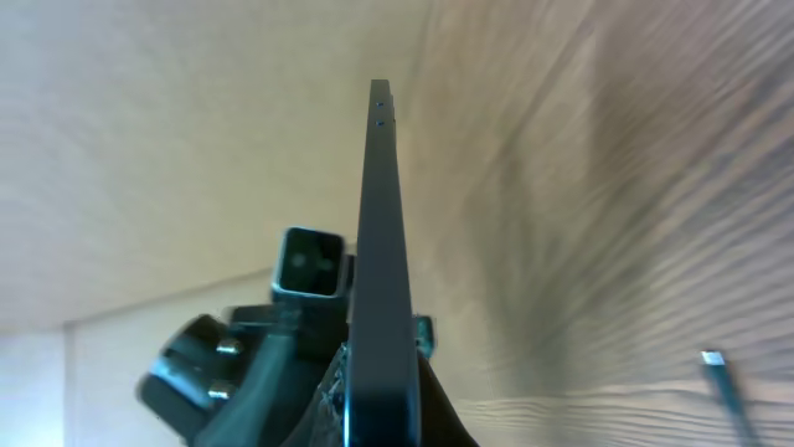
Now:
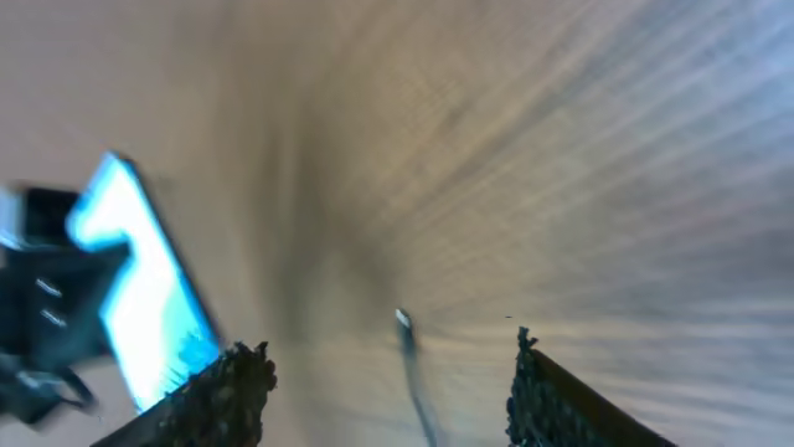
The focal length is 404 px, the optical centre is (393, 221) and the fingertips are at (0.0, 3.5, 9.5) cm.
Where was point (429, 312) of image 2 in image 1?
[758, 346]
